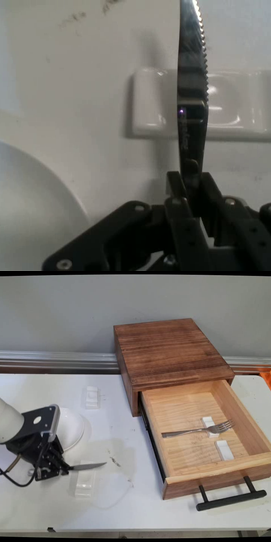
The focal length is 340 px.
Question: Depth estimate for the white plate at <3, 197>, please.
Options: 100 mm | 217 mm | 468 mm
Answer: 217 mm

Question: Which of these two is further from the camera: the point at <227, 200>, the serrated steel knife at <193, 96>?
Options: the serrated steel knife at <193, 96> | the point at <227, 200>
Answer: the serrated steel knife at <193, 96>

Question: i need the depth for the point at <102, 209>
Options: 151 mm | 101 mm | 224 mm | 334 mm
Answer: 224 mm

Question: In this picture, how far from the camera is the point at <123, 35>?
Options: 235 mm | 114 mm
Answer: 235 mm

Question: what depth is the point at <235, 176> at
Options: 137 mm | 383 mm | 229 mm
Answer: 229 mm

Question: What's the range from the camera to the point at <37, 109>?
Options: 74 mm | 229 mm | 404 mm | 130 mm
Answer: 229 mm

Question: What depth does the camera see the point at <10, 115> at?
Options: 383 mm | 228 mm | 136 mm | 641 mm
Answer: 228 mm

Question: What is the depth value of the point at <113, 47>?
Options: 112 mm | 234 mm
Answer: 234 mm

